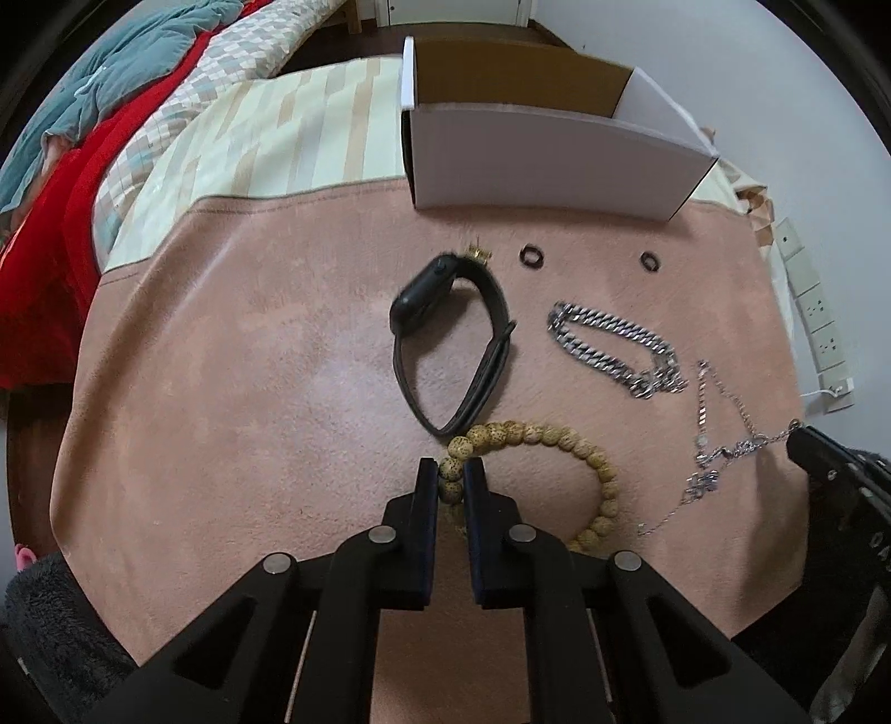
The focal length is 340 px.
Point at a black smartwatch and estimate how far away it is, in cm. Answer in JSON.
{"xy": [431, 285], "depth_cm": 13.3}
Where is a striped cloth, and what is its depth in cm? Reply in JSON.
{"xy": [320, 126], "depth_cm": 19.1}
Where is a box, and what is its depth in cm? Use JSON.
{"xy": [502, 124], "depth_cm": 12.4}
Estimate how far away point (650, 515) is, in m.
0.138
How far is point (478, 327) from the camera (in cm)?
16.1
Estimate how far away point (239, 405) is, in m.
0.147
